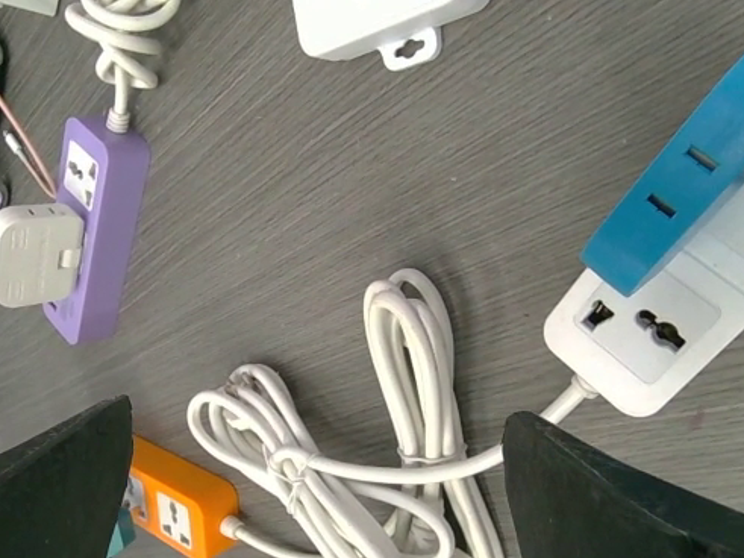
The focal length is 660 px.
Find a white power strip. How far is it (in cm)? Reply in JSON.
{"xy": [638, 340], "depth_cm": 21.6}
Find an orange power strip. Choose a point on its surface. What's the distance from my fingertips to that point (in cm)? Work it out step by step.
Where the fingertips would meet: at (314, 425), depth ≈ 14.9 cm
Orange power strip: at (179, 496), depth ≈ 42.9 cm
Ahead = object depth - fingertip depth = 42.9 - 14.9 = 28.0 cm
Right of the fingertips ≈ -9.4 cm
Down from the fingertips ≈ 7.8 cm
Total distance = √(ahead² + right² + down²) = √(28.0² + (-9.4)² + 7.8²) = 30.5 cm
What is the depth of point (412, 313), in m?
0.269
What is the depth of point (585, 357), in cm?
22.8
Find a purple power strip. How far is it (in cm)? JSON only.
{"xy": [99, 188], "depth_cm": 40.1}
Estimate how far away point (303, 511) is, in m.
0.326
